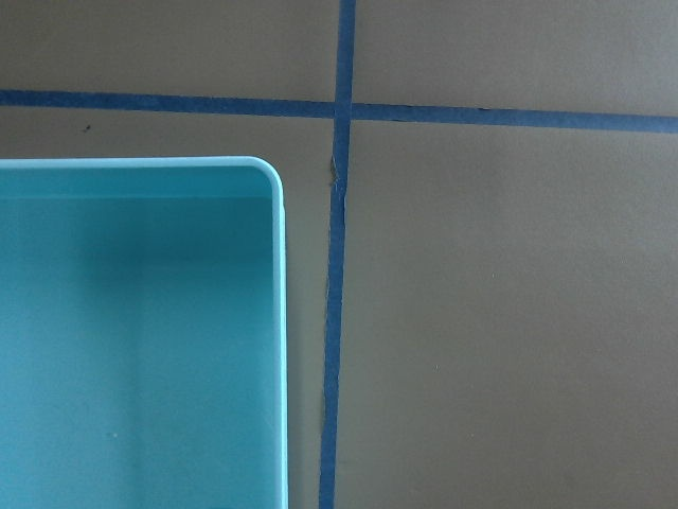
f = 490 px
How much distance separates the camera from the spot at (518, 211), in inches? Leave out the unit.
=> 12.4
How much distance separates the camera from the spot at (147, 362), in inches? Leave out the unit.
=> 12.4
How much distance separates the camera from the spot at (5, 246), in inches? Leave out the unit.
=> 12.2
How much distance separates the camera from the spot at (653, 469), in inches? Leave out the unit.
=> 12.9
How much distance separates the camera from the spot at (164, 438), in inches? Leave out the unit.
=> 12.5
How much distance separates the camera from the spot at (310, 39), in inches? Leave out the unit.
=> 12.1
